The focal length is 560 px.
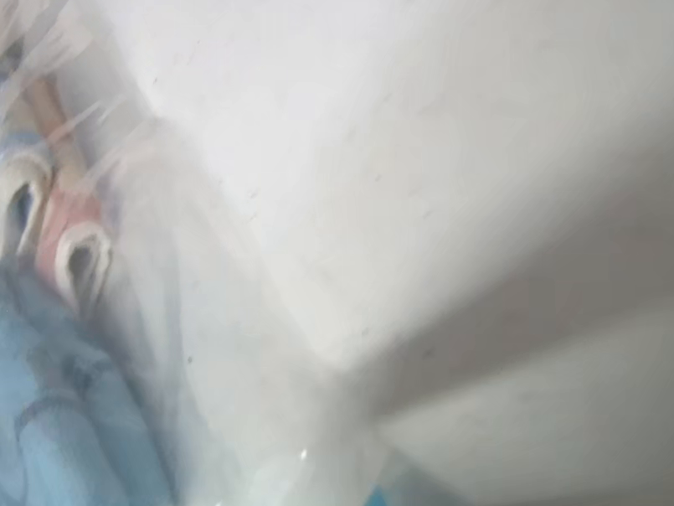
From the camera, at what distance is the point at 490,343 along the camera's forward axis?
93 millimetres

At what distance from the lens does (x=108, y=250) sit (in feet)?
0.626

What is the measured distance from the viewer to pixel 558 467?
0.084 meters

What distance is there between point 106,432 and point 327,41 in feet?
0.395

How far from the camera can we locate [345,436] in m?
0.116

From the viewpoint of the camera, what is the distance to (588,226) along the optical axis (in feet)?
0.268

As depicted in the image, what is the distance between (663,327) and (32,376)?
173 mm

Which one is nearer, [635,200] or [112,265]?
[635,200]

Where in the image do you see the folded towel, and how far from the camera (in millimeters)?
(32,422), 168 millimeters

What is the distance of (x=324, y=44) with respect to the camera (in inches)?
4.78

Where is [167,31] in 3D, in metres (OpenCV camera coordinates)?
(-0.055, -0.066, 0.178)

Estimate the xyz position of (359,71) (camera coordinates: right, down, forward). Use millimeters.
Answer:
(4, -34, 114)

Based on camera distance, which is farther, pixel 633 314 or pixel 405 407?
pixel 405 407

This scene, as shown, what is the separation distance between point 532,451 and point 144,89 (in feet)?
0.529

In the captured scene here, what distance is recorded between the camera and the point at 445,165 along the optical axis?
0.099m

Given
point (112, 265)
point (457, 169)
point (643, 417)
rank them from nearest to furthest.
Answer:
1. point (643, 417)
2. point (457, 169)
3. point (112, 265)

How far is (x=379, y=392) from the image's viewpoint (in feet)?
0.359

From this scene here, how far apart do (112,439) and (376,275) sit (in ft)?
0.332
